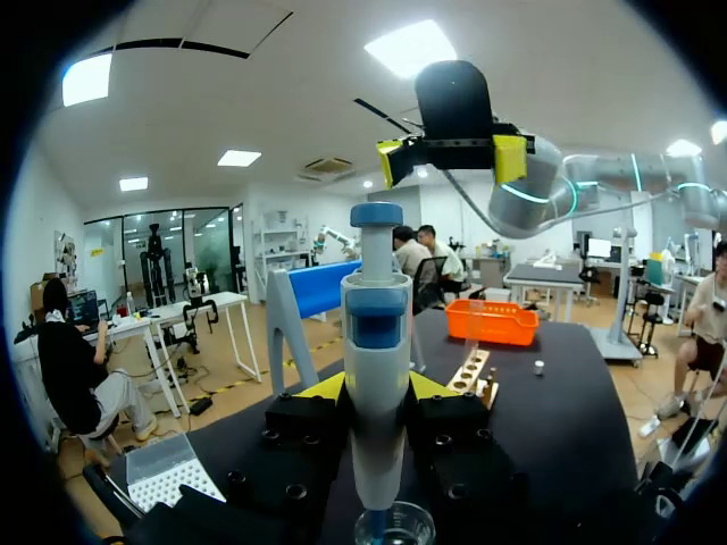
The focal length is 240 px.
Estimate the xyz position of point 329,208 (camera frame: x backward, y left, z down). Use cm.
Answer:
(-581.0, 112.1, -190.2)

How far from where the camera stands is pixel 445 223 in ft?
18.005

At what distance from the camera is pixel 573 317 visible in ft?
8.574

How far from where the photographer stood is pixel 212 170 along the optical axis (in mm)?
3239

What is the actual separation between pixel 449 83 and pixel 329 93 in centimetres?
245.3

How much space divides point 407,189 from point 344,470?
20.729ft

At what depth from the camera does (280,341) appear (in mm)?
333

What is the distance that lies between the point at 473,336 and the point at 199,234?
615.8 cm

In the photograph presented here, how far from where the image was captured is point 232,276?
5373 millimetres

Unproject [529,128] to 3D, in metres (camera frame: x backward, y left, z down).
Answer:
(-2.274, -2.122, -2.121)

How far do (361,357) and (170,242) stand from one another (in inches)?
236.76

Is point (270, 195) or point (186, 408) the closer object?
point (186, 408)

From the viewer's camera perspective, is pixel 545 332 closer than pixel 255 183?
Yes

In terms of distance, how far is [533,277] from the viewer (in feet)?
5.638

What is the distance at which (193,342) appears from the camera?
2.224 meters

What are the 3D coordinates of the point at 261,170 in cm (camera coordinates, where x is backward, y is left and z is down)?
(-384.6, 212.7, -213.6)

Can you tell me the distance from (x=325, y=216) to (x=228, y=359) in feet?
14.362

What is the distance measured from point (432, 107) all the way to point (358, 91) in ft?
7.962

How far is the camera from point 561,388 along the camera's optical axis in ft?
1.178

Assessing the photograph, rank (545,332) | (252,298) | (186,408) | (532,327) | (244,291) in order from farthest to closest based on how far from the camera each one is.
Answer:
(244,291) → (252,298) → (186,408) → (545,332) → (532,327)

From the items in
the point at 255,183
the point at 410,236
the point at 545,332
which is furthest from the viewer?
the point at 255,183

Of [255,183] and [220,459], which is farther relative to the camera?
[255,183]

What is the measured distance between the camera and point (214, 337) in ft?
8.904
